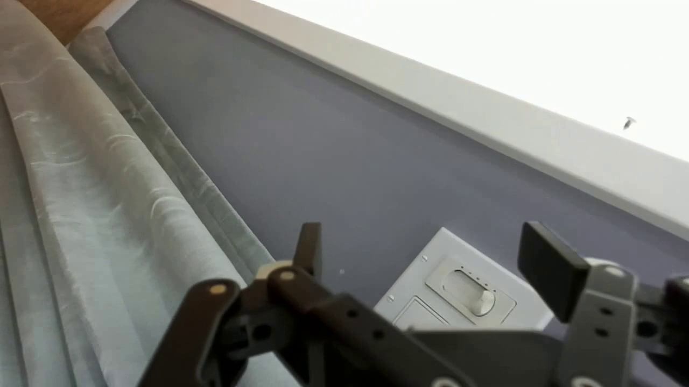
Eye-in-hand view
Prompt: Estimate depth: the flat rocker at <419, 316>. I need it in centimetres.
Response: I'd estimate 32.2 cm.

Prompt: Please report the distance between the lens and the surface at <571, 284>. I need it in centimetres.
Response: I'd estimate 12.7 cm.

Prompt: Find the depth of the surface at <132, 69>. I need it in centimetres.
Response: Roughly 75.2 cm.

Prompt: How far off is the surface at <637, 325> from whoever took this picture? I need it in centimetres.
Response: About 11.4 cm from the camera.

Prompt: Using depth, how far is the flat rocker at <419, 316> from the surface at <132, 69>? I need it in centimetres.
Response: Straight line: 72.1 cm.

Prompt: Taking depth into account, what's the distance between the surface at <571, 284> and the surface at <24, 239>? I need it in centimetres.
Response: 45.7 cm or so.

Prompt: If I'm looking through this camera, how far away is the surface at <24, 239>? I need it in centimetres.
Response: Close to 37.9 cm.

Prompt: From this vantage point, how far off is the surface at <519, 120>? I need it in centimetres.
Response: 36.9 cm from the camera.

